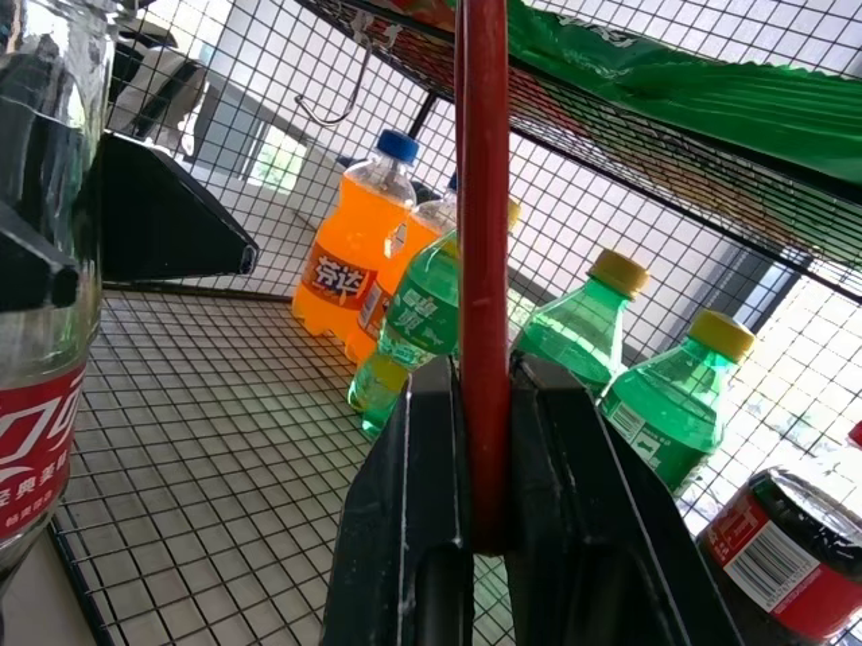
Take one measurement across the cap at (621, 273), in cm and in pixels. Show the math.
True size ≈ 2.8 cm
Opposite edges: (597, 259), (643, 287)
Apparent size = √((643 - 597)² + (287 - 259)²) = 54 px
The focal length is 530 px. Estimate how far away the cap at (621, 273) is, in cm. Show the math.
Depth = focal length · true size / apparent size = 530 · 2.8 / 54 = 27.5 cm
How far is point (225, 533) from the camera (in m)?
0.206
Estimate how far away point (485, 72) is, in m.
0.074
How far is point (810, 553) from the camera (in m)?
0.206
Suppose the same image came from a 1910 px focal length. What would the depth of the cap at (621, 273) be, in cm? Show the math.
Depth = focal length · true size / apparent size = 1910 · 2.8 / 54 = 99.0 cm
